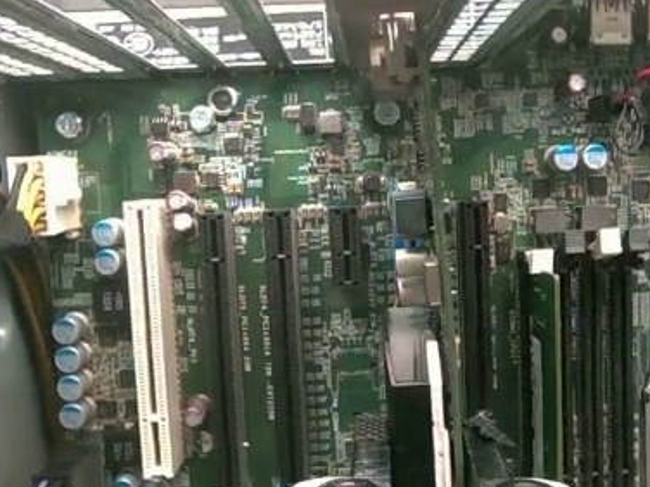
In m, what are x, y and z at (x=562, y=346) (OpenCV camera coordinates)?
(0.078, 0.034, 0.218)

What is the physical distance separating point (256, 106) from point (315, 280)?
0.194 feet

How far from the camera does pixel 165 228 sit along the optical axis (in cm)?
21.8

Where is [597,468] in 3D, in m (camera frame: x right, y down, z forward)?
(0.091, 0.076, 0.221)

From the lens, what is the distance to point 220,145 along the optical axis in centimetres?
22.1

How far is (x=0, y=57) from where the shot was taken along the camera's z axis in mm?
180

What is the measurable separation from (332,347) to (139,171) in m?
0.084

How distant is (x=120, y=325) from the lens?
22.6 cm

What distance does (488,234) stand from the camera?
213 millimetres

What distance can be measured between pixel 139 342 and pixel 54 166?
5.8 cm

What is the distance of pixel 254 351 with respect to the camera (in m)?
0.226

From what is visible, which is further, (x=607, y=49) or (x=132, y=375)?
(x=132, y=375)

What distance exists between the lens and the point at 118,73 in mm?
209

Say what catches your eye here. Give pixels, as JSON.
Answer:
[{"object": "gpu", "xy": [420, 472]}]

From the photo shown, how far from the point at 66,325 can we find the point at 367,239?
98mm

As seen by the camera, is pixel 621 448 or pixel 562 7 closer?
pixel 562 7

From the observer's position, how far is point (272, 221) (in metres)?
0.218
